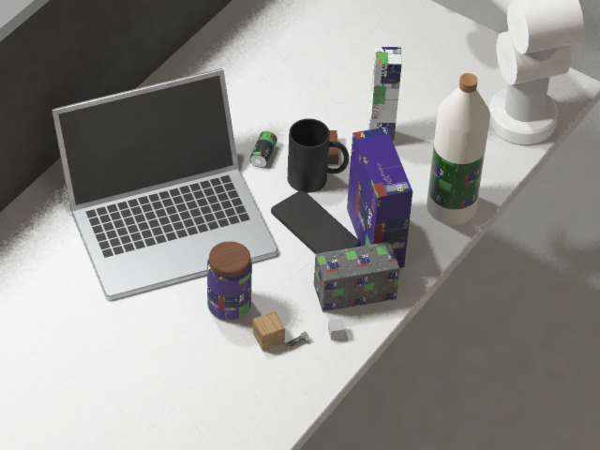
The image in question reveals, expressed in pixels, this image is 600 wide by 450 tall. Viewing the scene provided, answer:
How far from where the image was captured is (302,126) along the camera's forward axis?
3.471m

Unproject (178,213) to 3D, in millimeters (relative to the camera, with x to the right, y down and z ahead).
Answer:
(-211, -20, 3445)

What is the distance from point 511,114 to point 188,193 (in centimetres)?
60.6

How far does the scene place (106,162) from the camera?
135.02 inches

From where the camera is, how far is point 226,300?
326.2cm

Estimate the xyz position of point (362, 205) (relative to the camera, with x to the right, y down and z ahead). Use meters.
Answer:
(0.105, -0.032, 3.359)

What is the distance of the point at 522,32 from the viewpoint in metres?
3.395

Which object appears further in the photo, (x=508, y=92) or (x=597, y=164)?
(x=597, y=164)

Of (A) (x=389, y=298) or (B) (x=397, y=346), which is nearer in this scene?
(A) (x=389, y=298)

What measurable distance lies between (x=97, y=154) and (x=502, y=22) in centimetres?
185.2

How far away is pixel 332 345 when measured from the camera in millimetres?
3280

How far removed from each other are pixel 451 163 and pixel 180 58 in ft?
2.091

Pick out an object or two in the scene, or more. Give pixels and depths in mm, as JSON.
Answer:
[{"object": "phone", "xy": [313, 224], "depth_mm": 3444}, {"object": "bottle", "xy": [458, 154], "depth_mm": 3332}]

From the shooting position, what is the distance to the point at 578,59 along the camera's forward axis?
4.931 m

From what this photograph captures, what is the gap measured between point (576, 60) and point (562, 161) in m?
0.353

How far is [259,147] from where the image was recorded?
352.8 centimetres

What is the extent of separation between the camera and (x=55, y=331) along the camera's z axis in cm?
327.9

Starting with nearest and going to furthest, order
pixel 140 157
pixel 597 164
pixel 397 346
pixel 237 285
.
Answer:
pixel 237 285 < pixel 140 157 < pixel 397 346 < pixel 597 164
